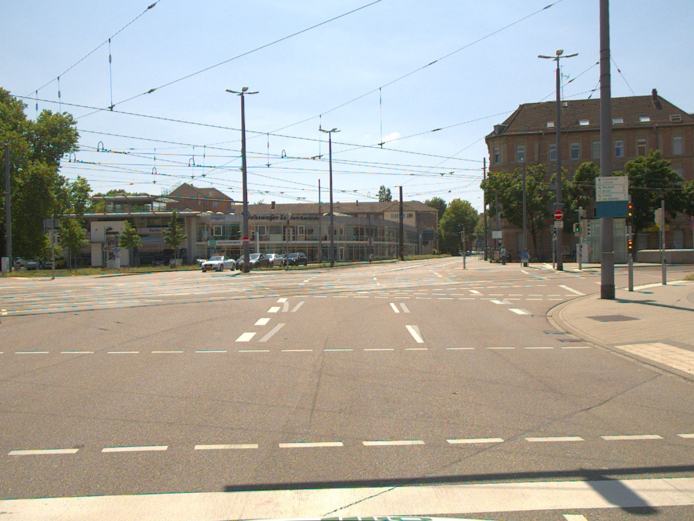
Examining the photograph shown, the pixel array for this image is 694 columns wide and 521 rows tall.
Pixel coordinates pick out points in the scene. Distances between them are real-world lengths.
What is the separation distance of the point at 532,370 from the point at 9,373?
6.99m

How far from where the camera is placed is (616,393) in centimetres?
809

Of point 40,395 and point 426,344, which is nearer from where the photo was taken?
point 40,395

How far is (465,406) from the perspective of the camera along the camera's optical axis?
23.5 feet

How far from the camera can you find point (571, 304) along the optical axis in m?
20.9

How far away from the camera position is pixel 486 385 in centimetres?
844

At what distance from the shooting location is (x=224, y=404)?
23.7 ft

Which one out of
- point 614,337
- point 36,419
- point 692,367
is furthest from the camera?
point 614,337

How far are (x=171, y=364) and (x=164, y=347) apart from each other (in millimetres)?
1805

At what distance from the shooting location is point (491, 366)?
32.7 feet

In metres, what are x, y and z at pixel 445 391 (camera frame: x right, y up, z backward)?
(1.12, -1.43, -8.02)

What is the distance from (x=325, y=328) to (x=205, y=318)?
142 inches

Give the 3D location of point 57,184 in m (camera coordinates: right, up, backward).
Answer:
(-30.94, 7.78, -74.54)

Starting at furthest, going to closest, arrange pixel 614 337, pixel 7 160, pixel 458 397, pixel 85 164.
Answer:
pixel 7 160
pixel 85 164
pixel 614 337
pixel 458 397

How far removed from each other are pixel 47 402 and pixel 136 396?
91cm

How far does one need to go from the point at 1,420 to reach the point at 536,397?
545 cm

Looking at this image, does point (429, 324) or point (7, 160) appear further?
point (7, 160)

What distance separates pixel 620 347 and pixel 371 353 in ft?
14.3

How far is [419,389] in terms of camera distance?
26.8ft

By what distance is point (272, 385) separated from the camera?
837cm

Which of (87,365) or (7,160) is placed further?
(7,160)

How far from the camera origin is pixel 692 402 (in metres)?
7.52

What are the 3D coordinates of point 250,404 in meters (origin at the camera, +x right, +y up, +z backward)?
(-1.01, -1.43, -7.28)
